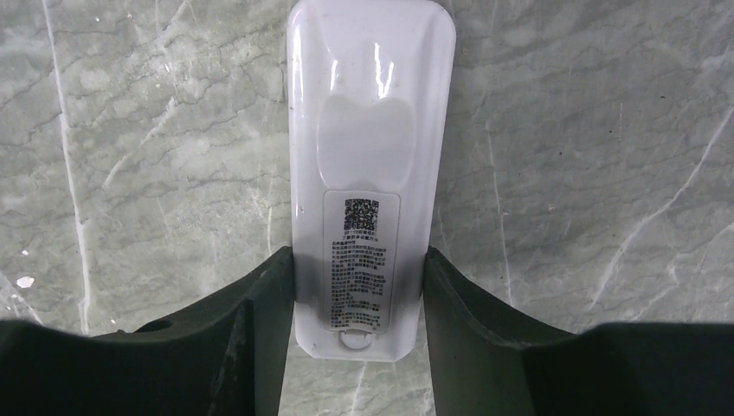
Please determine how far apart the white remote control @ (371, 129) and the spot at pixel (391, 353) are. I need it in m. 0.084
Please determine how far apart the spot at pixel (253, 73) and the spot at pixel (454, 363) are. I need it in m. 0.108
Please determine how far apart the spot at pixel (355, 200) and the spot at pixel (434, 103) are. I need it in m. 0.038
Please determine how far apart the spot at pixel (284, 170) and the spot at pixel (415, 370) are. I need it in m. 0.113
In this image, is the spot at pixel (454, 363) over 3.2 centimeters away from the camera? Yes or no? yes
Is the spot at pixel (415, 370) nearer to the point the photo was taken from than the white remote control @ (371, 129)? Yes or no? no
